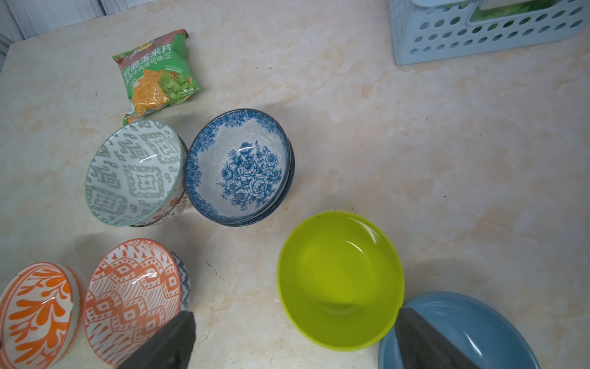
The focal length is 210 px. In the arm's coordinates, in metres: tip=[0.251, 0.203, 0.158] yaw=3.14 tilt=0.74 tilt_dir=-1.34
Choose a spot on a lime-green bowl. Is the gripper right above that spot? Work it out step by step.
Lime-green bowl: pixel (340, 281)
Where the gripper would land: (319, 276)
Error right in the picture ~ 0.022 m
Error up in the picture ~ -0.004 m
Picture right, in the arm's axes = (cos(yaw), sin(yaw)) = (cos(3.14), sin(3.14)) = (-1.000, 0.002)
Picture up, in the arm's axes = (-sin(yaw), cos(yaw)) = (-0.002, -1.000)
Move = error right * picture right + error up * picture up = 0.022 * (-1.000, 0.002) + (-0.004) * (-0.002, -1.000) = (-0.022, 0.004) m
New position = tip + move = (0.251, 0.203) + (-0.022, 0.004) = (0.229, 0.207) m
Distance to move = sqrt((-0.022)**2 + 0.004**2) = 0.022 m
Lined up (within 0.02 m)? 0.022 >= 0.02, so no
